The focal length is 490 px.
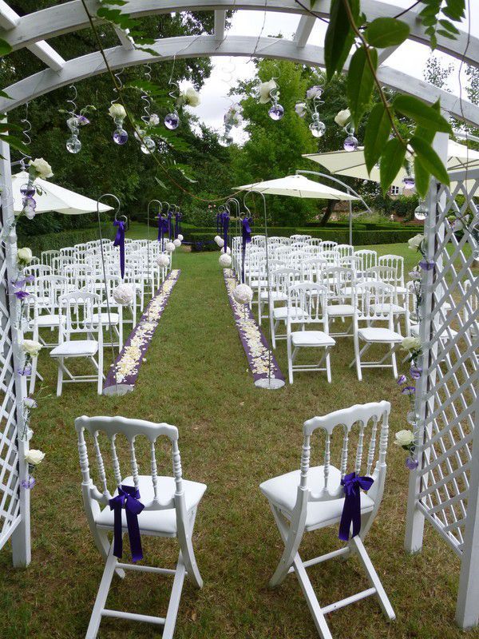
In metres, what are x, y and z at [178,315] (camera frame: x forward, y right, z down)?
(8.99, -1.13, -0.08)

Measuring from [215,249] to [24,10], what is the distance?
1425 cm

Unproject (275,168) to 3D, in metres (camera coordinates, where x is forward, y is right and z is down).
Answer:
(19.97, 1.49, -6.21)

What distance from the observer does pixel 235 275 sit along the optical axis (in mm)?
13359

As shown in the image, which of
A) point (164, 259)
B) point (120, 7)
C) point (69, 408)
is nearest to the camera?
point (120, 7)

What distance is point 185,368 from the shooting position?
613 centimetres

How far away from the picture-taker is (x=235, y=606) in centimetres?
249

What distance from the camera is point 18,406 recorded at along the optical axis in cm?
276

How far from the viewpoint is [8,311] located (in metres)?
2.71

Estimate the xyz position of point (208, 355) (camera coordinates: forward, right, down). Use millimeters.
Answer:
(6645, -420, 496)

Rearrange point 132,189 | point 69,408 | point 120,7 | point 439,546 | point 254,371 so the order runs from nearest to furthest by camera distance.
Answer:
point 120,7, point 439,546, point 69,408, point 254,371, point 132,189

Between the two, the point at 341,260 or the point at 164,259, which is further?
the point at 341,260

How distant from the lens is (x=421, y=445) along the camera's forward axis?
9.04 feet

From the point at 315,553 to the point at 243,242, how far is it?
4026 millimetres

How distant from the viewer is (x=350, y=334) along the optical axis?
688cm

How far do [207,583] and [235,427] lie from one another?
192 centimetres

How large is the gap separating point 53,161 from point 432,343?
10187 mm

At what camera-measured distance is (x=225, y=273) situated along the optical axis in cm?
1384

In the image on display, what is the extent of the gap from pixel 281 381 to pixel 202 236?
1787 centimetres

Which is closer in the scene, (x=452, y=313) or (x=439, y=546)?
(x=452, y=313)

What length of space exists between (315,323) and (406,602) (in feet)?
19.4

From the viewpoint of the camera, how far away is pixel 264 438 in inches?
169
